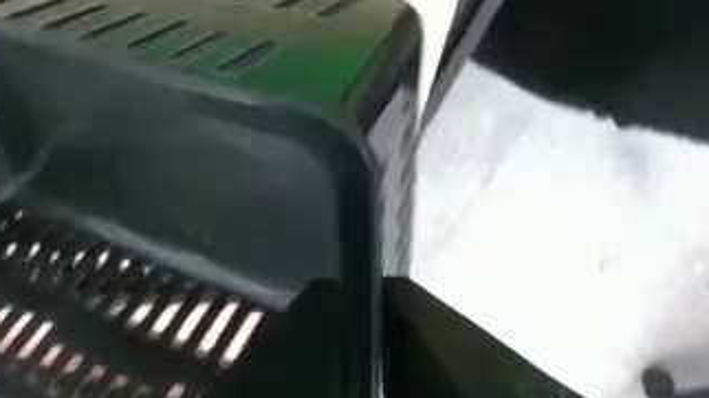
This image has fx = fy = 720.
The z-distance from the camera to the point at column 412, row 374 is 0.084m.
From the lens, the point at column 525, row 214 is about 1.332m away.
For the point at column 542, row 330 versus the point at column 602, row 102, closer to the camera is the point at column 602, row 102.
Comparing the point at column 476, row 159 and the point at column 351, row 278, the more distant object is the point at column 476, row 159.
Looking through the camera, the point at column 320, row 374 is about 0.073m away.
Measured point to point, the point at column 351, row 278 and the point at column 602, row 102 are 0.763m apart.
